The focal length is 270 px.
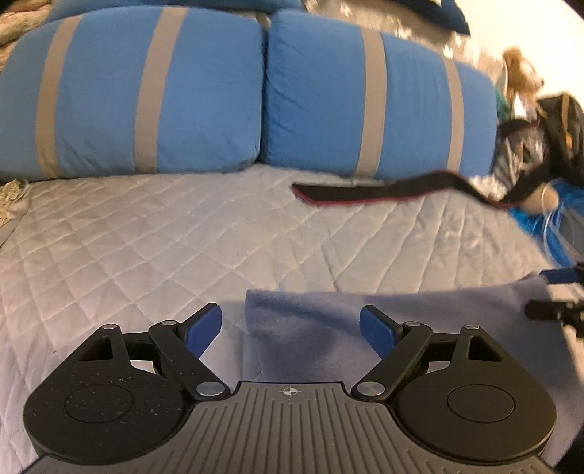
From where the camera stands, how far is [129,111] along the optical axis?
34.0 centimetres

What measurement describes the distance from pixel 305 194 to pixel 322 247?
111mm

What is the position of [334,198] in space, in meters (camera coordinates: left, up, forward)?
(-0.070, 0.073, 0.413)

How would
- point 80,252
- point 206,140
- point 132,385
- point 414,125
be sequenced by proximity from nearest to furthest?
point 132,385 → point 80,252 → point 206,140 → point 414,125

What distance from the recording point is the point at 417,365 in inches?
2.79

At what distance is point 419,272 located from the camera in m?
0.314

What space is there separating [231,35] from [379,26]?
0.359 m

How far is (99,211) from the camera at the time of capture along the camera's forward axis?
1.061 ft

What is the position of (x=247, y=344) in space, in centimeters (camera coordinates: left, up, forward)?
(3.4, -7.9, 20.4)

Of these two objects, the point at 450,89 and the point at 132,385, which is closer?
the point at 132,385

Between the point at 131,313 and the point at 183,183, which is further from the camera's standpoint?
the point at 183,183

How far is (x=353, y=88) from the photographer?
417 mm

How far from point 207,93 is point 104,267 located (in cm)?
30.6

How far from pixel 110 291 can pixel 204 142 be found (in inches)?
11.07

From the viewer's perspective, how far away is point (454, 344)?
0.078 m

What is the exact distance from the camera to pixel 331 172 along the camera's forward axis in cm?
48.7

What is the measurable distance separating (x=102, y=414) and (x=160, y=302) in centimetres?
19.9

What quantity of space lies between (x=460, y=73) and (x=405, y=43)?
15.6 cm

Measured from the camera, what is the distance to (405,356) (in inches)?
2.81

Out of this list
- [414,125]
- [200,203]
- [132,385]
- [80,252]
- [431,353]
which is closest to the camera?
[132,385]

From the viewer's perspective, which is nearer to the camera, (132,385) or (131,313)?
(132,385)

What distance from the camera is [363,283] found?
28.9 centimetres

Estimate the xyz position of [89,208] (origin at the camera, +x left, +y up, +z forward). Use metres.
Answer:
(0.301, 0.055, 0.325)
